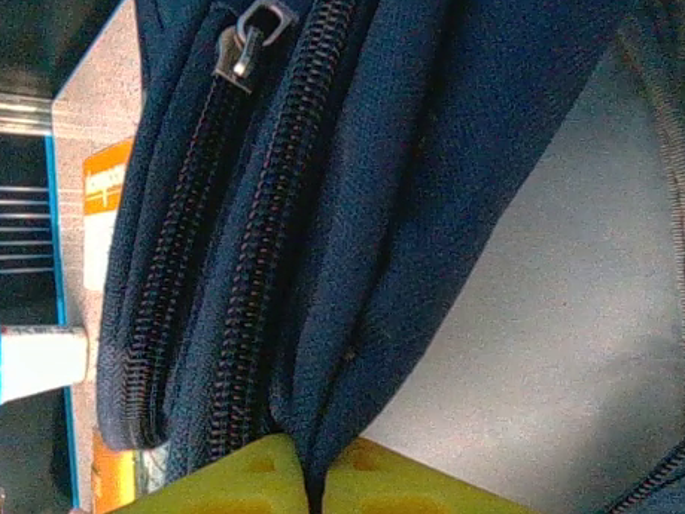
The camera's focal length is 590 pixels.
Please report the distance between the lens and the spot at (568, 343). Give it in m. 0.197 m
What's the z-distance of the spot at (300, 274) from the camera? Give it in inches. 3.5 in
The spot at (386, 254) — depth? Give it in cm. 8.5 cm
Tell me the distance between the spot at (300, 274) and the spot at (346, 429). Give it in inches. 1.0 in
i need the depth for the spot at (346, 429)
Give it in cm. 7.9 cm
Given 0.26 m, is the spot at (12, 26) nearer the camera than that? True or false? False
